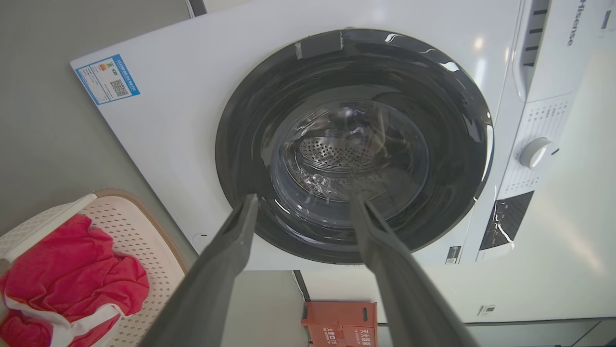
1. Determine the distance from pixel <111, 324> to pixel <482, 95>. [inches] No need to be exact.
27 in
2. Give a pixel on the basket, and its distance along the optical axis in inches.
<145, 227>, 17 in
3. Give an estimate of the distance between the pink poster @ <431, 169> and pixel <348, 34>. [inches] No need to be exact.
I don't see the pink poster anywhere in the frame.
